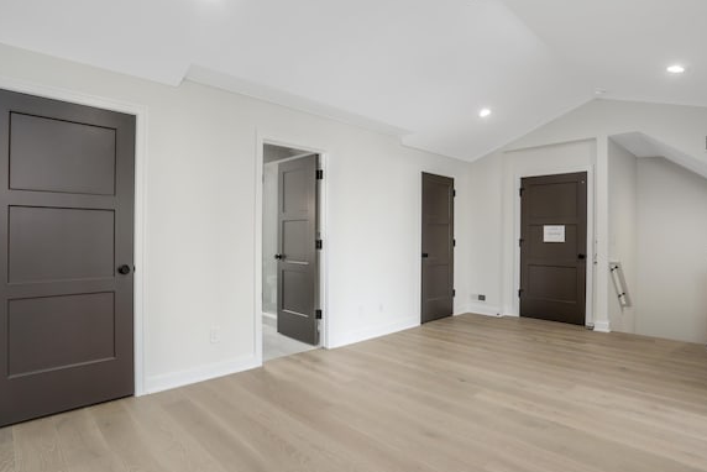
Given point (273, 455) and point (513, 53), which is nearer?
point (273, 455)

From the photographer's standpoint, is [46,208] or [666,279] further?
[666,279]

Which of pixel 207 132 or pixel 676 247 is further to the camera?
pixel 676 247

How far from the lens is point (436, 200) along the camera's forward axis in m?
6.16

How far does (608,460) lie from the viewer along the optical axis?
2.25 meters

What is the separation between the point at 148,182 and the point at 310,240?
1.88 m

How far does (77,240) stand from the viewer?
10.0 feet

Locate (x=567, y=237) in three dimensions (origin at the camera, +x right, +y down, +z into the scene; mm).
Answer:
(3184, 30, 5860)

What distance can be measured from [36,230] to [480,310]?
5.87 meters

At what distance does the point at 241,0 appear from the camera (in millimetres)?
2829

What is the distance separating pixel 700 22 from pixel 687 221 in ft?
13.7

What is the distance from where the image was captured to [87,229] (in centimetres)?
309

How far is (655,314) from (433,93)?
17.0 feet

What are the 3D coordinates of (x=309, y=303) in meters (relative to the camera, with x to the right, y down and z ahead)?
(-0.51, 0.80, 4.76)

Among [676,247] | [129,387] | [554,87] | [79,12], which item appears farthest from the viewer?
[676,247]

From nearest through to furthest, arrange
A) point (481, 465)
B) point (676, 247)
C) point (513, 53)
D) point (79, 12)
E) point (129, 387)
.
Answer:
point (481, 465) → point (79, 12) → point (129, 387) → point (513, 53) → point (676, 247)

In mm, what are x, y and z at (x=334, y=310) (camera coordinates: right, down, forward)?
(-216, 870, 4682)

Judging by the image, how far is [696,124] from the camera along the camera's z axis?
184 inches

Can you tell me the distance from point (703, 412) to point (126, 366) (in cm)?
438

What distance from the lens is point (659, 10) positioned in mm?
2890

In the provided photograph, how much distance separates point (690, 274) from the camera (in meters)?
5.96

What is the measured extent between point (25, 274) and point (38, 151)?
33.8 inches

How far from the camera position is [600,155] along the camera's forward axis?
547cm
